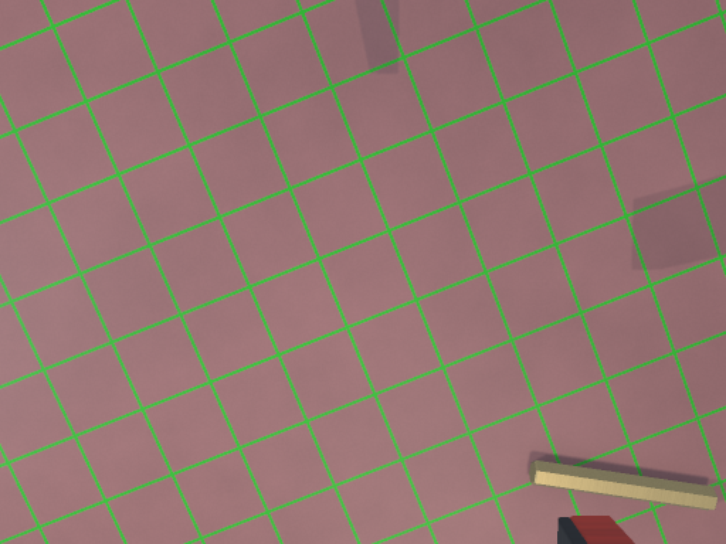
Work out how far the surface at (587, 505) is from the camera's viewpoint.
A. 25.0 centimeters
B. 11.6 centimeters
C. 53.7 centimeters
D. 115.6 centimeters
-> A
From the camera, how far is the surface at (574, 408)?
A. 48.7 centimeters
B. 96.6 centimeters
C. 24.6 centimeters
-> C
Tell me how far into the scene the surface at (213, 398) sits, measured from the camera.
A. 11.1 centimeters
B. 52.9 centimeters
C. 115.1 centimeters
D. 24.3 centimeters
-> D
